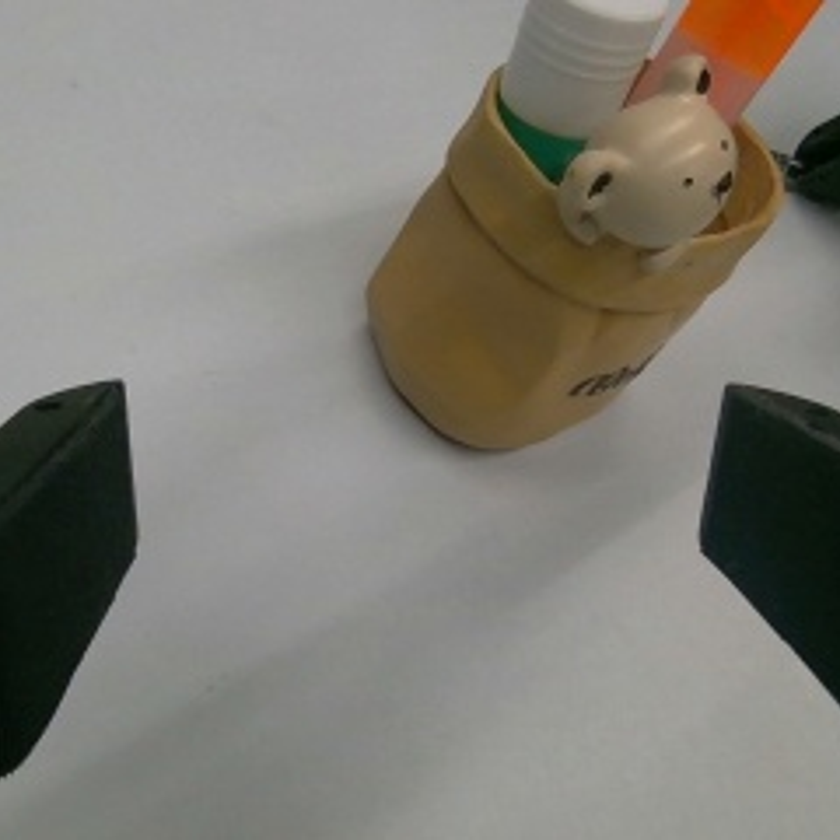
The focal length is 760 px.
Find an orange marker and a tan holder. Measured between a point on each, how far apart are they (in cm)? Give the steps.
Orange marker: at (740, 33), depth ~ 16.5 cm
Tan holder: at (523, 320), depth ~ 17.0 cm
Gap in the image plane ~ 7.8 cm
Depth gap = 17.0 - 16.5 = 0.5 cm
Total distance = sqrt(gap in the image plane**2 + depth gap**2) = sqrt(7.8**2 + 0.5**2) = 7.8 cm
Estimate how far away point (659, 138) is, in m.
0.130
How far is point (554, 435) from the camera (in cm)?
21.9
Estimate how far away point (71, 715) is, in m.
0.150
